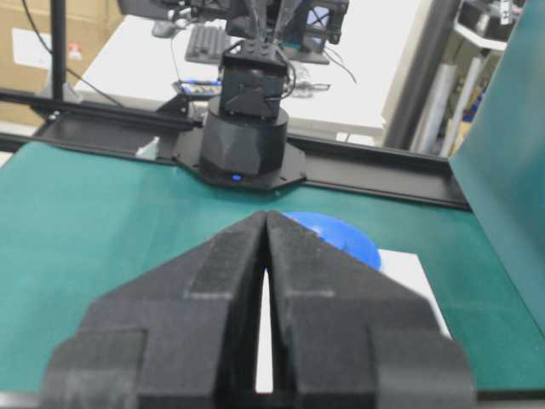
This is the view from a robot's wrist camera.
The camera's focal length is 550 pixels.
how far away is pixel (220, 128) from pixel (208, 165)
Measure in cm. Digits only. 6.6
Please determine how far apart pixel (95, 196) and pixel (385, 227) are. Measure in cm. Digits only. 36.5
Is pixel (51, 244) farther from the camera than pixel (480, 244)? (yes/no) No
